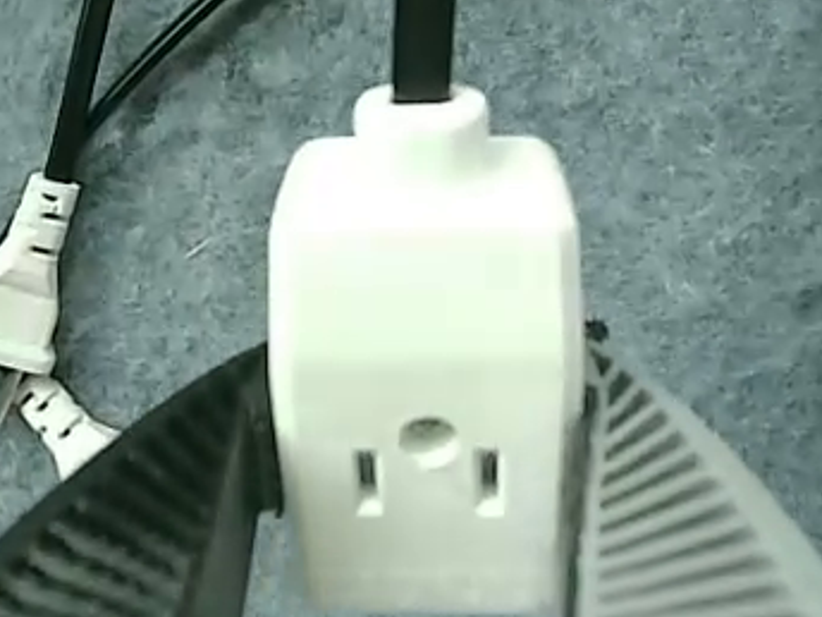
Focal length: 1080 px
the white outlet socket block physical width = 3 cm
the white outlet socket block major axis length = 6 cm
